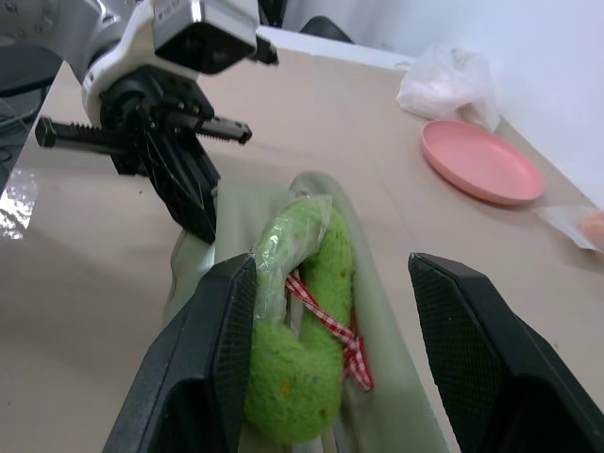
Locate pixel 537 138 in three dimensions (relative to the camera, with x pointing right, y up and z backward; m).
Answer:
(0.435, 0.161, -0.671)

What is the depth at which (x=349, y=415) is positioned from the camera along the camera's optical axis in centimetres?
11.2

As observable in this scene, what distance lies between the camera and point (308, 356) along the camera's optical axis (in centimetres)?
10.3

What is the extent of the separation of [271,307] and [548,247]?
0.48 m

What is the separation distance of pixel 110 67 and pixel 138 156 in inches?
1.83

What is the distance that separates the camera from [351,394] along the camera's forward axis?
114 millimetres

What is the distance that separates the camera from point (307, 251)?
0.403ft

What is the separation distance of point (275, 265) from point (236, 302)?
3.9 centimetres

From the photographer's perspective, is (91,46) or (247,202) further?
(91,46)

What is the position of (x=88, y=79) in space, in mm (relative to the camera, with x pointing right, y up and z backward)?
(-110, 77, -194)

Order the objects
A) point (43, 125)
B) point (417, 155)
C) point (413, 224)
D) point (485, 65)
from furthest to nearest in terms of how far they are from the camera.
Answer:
point (485, 65)
point (417, 155)
point (413, 224)
point (43, 125)

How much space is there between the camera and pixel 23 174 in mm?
328

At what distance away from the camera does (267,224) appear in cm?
12.9

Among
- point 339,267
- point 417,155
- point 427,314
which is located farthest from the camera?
point 417,155

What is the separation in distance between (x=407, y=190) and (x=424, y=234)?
0.260 feet

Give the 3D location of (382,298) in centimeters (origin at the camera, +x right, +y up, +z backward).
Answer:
(2.9, -2.5, -12.7)

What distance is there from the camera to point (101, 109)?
0.20 m

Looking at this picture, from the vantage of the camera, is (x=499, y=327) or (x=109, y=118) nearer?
(x=499, y=327)

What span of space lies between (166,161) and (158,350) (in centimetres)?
13.4

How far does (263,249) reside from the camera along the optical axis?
0.12 m

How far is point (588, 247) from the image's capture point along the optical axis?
46.4 centimetres

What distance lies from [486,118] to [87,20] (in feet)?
2.16

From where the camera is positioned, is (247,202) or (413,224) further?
(413,224)
